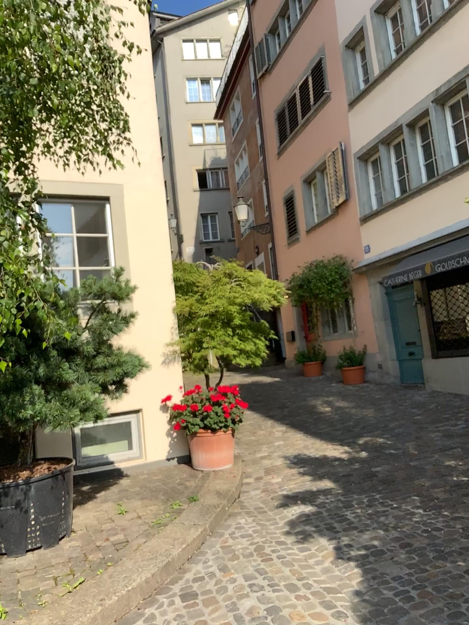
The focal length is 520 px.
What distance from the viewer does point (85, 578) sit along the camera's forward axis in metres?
3.03

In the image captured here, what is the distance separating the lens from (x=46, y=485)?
3561mm

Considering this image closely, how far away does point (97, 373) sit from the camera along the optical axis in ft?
12.2

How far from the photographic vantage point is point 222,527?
386cm

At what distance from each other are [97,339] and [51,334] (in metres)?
0.34

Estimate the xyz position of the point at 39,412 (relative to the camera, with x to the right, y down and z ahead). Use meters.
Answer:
(-1.34, 0.69, 3.57)

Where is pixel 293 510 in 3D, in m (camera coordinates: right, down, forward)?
(0.45, 1.57, 4.13)

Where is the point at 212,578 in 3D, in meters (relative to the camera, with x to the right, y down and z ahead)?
(-0.14, 1.60, 3.14)

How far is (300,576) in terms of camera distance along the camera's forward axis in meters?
3.05

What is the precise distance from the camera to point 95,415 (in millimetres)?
3760

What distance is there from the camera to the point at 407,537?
343cm

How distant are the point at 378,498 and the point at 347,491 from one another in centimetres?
33

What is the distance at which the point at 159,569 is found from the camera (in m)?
3.23

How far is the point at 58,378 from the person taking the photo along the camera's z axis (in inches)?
140
